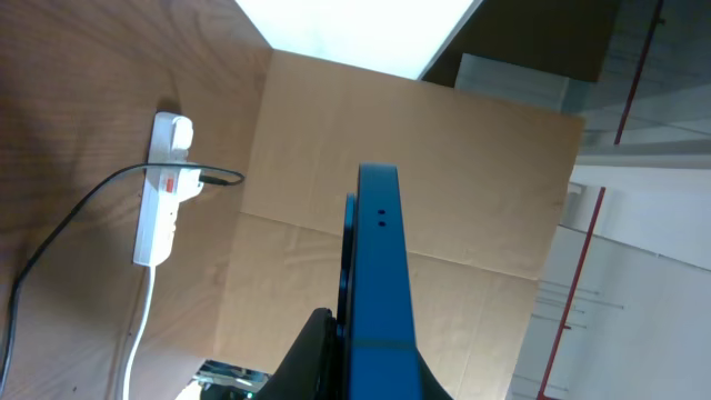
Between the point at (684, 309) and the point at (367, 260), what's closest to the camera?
The point at (367, 260)
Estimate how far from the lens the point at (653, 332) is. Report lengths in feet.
7.8 feet
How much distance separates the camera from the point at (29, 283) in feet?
1.0 feet
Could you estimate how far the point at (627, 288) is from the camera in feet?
8.6 feet
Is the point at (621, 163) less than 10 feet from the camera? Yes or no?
Yes
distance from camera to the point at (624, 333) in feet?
8.5 feet
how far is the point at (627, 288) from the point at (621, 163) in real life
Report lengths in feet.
4.4 feet
